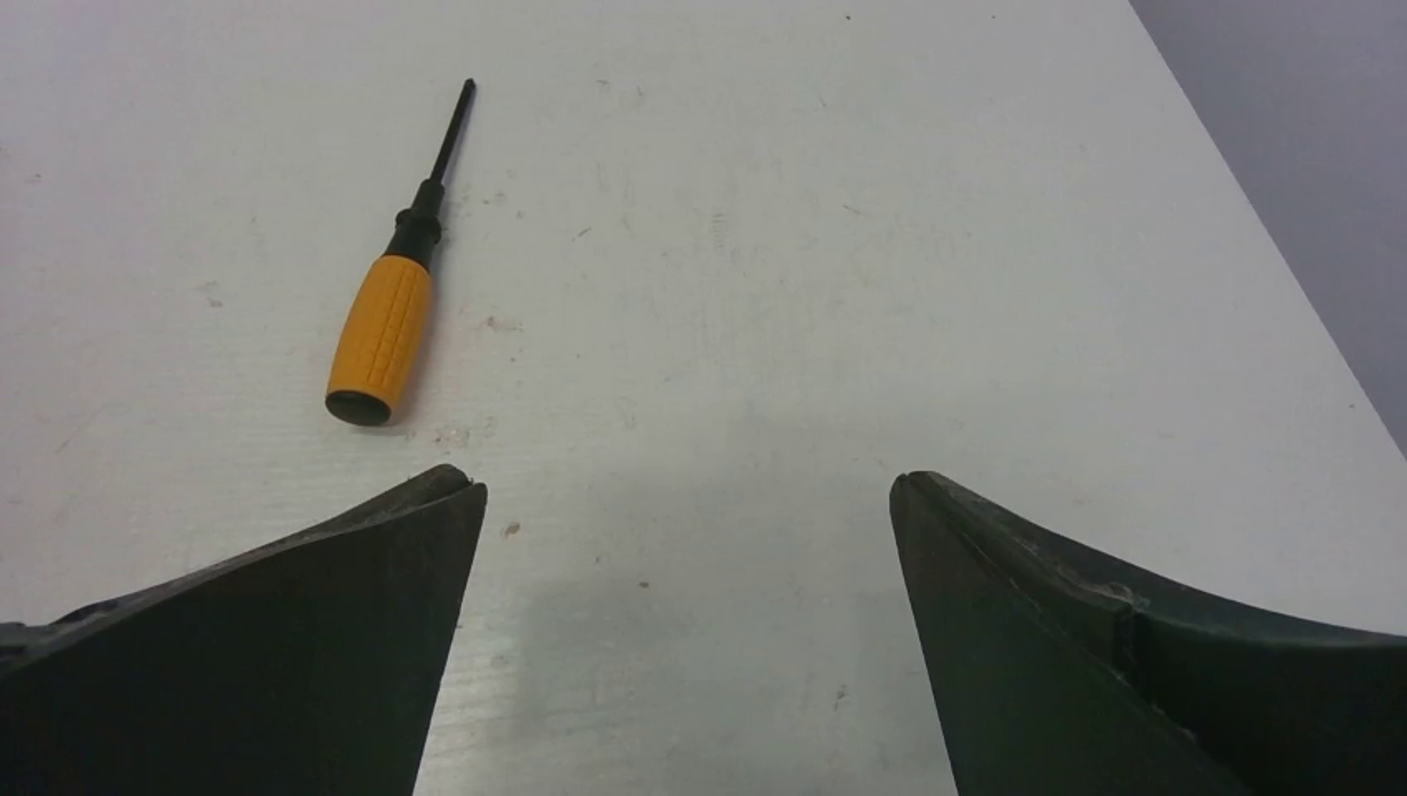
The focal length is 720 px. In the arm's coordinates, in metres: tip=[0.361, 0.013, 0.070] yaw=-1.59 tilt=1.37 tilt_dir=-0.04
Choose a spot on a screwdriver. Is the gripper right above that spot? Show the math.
Screwdriver: at (389, 315)
Spot straight below the gripper: (667, 573)
Error right in the picture: about -0.088 m
Error up in the picture: about 0.073 m
Picture right, in the arm's axes = (cos(yaw), sin(yaw)) = (cos(-1.59), sin(-1.59)) = (-0.019, -1.000)
Picture up, in the arm's axes = (-sin(yaw), cos(yaw)) = (1.000, -0.019)
Move = error right * picture right + error up * picture up = -0.088 * (-0.019, -1.000) + 0.073 * (1.000, -0.019) = (0.075, 0.087) m
Target = tip + move = (0.361, 0.013) + (0.075, 0.087) = (0.436, 0.100) m
Distance to move = sqrt(0.075^2 + 0.087^2) = 0.115 m
Lined up (within 0.02 m)? 0.115 >= 0.02, so no
